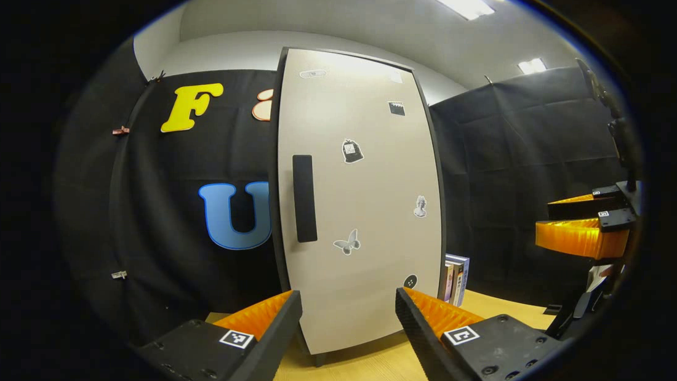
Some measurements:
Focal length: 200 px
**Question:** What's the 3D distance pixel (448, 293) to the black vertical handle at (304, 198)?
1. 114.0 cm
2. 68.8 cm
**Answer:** 2

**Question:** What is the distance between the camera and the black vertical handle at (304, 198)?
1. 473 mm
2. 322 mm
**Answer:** 2

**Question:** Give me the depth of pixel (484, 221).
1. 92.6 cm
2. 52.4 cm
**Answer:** 1

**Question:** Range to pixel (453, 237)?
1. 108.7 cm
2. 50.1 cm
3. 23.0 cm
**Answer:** 1

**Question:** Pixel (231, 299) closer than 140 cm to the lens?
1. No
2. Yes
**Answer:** 2

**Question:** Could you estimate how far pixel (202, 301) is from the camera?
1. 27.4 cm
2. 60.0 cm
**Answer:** 2

